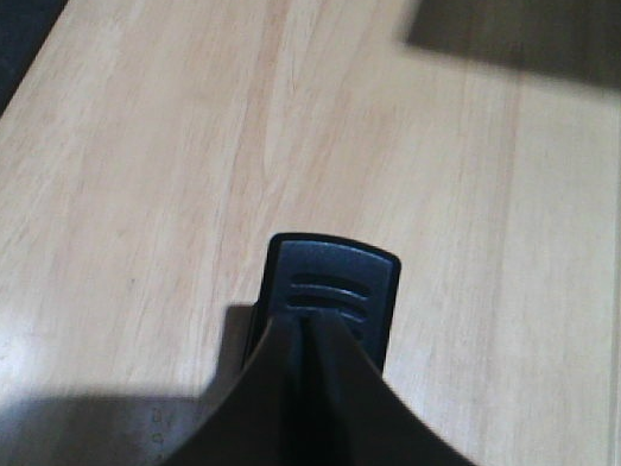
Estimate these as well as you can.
pixel x=571, y=113 camera range:
0.26 metres.
pixel x=523, y=454 / pixel x=16, y=39 distance:
0.24 metres.
camera range to pixel x=173, y=228:
0.22 metres.
real distance pixel x=289, y=16 to pixel x=173, y=228:
0.11 metres.
camera depth of pixel x=17, y=444:
0.19 metres.
closer one (pixel x=289, y=16, pixel x=523, y=454):
Pixel x=523, y=454.
camera-to-pixel x=16, y=39 distance:
0.23 metres.
distance camera to pixel x=376, y=63:
0.26 metres.
